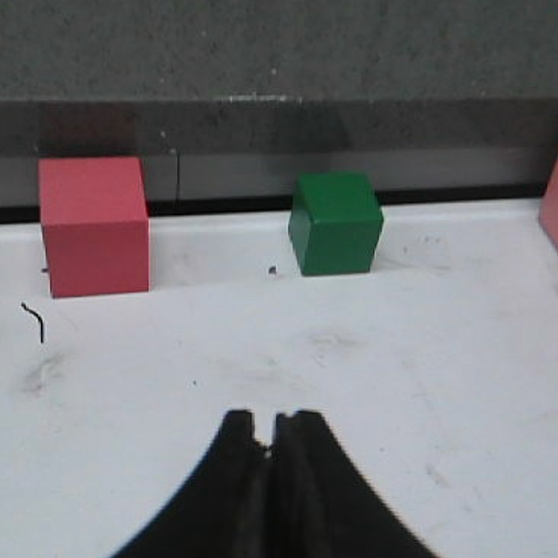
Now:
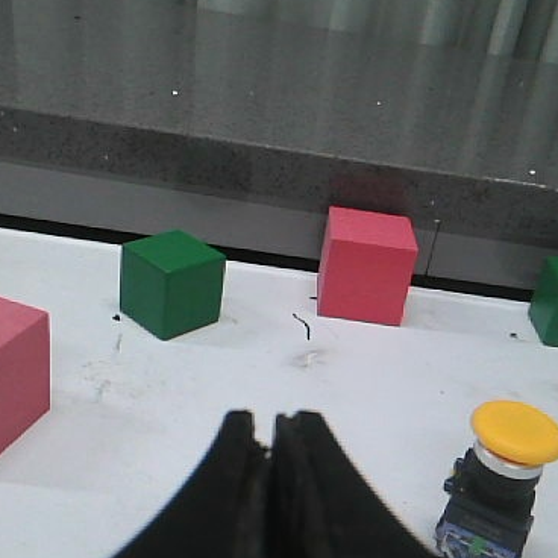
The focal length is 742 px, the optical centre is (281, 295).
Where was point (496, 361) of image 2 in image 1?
[253, 316]
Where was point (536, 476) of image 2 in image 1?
out of view
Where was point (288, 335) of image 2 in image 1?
[18, 342]
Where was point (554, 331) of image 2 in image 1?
[312, 259]
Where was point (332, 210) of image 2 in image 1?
[43, 166]
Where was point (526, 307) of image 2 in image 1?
[287, 221]
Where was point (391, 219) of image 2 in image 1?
[117, 166]
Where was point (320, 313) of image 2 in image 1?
[55, 294]
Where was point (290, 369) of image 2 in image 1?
[22, 397]
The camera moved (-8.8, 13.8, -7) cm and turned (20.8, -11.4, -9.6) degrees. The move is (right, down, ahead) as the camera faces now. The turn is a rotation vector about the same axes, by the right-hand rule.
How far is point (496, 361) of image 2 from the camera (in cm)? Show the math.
Same point in image 1: (253, 316)
Lens distortion: small
Corrected for the turn = (253, 316) rotated by (-20.8, 11.4, 9.6) degrees = (379, 610)
Disparity in y = 610 - 361 = 249 px
Pixels from centre = 610 - 295 = 315 px
Depth = (focal length * move down - pixels from centre * move ahead) / disparity = (742 * 13.8 - 315 * (-7)) / 249 = (10239.6 - (-2205)) / 249 = 12444.6 / 249 = 50.0 cm
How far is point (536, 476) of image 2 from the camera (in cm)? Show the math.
Same point in image 1: out of view, so can't triangulate
Depth ≈ 31.2 cm
